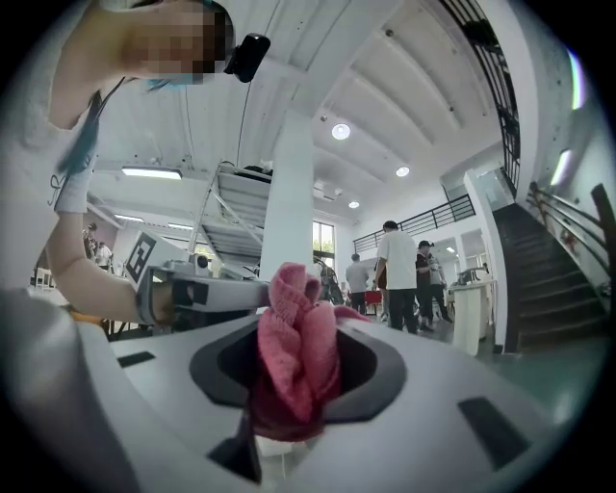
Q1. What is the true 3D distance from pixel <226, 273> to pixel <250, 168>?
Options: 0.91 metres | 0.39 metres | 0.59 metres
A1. 0.91 metres

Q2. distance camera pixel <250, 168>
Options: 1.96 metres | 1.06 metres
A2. 1.06 metres

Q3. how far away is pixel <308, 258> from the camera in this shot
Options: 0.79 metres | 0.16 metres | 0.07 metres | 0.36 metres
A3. 0.79 metres

